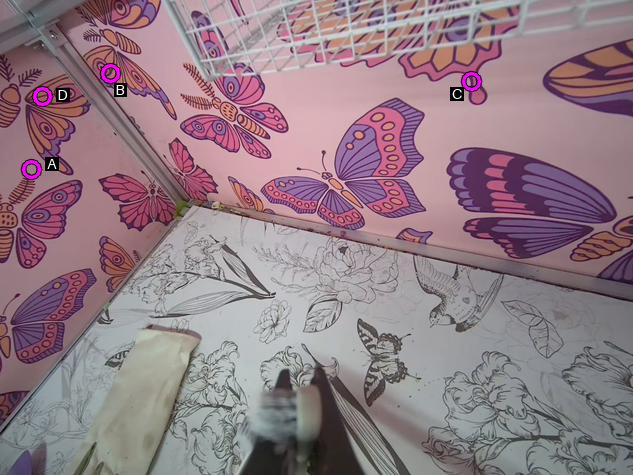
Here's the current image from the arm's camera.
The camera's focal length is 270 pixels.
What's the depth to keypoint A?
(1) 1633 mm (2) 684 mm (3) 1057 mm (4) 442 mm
4

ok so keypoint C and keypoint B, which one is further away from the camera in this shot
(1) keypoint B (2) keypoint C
1

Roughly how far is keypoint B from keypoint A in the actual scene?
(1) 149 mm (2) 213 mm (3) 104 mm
2

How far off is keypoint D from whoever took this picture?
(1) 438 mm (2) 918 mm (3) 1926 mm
1

